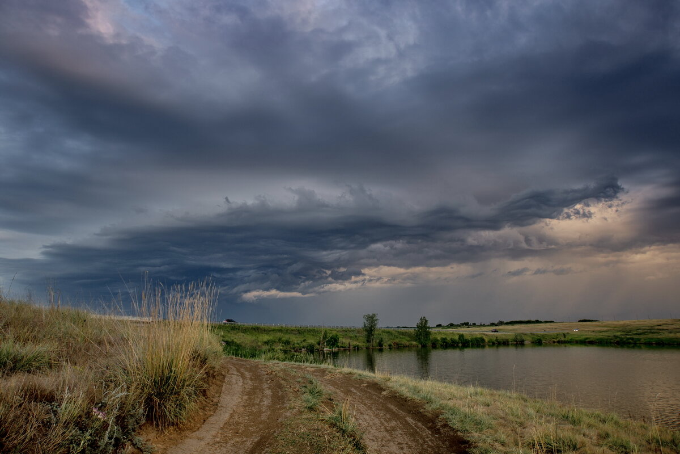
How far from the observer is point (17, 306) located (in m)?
10.8

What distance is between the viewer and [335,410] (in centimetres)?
937

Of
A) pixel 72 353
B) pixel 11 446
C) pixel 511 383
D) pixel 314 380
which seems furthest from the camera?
pixel 511 383

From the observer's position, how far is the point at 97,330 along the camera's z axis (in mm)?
10133

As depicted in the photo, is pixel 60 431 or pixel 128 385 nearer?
pixel 60 431

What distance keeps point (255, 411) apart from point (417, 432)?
13.1 feet

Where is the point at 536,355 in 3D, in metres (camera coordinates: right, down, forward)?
(27.45, 17.89, 50.75)

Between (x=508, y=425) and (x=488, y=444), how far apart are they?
225 centimetres

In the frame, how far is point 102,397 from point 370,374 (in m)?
12.0

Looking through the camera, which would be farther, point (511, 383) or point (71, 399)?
point (511, 383)

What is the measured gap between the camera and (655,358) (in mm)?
45969

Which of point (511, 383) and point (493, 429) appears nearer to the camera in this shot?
point (493, 429)

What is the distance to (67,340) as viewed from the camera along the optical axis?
9.30m

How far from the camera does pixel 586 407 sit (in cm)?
1800

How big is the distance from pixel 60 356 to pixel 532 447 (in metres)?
11.2

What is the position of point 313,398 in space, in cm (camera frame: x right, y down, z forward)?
(-73, 462, 985)

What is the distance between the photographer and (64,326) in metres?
10.4

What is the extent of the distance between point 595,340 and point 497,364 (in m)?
56.0

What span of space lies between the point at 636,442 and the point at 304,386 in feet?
31.0

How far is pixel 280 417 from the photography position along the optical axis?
328 inches

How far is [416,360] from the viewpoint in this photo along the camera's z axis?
150 ft

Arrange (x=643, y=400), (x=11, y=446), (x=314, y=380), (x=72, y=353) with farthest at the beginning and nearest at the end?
(x=643, y=400)
(x=314, y=380)
(x=72, y=353)
(x=11, y=446)

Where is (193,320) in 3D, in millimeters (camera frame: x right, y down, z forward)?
(-3565, 2268, 8859)
